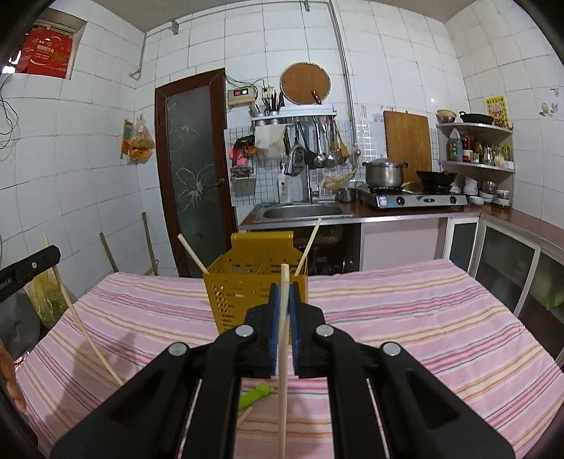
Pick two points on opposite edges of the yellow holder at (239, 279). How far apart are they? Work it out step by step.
Physical span ≈ 16.1 cm
Edges: (207, 290), (301, 255)
Span in the image = √((301 - 207)² + (290 - 255)²) = 100 px
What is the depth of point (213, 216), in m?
1.681
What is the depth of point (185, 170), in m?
1.579
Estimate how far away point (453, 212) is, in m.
0.994
